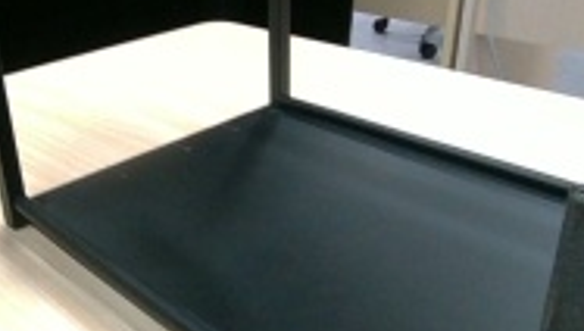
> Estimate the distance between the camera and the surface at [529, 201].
~36.2 centimetres.
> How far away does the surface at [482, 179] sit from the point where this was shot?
~38.1 centimetres.
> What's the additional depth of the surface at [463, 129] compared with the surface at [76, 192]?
~12.4 centimetres.
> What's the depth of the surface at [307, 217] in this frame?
~34.6 centimetres.
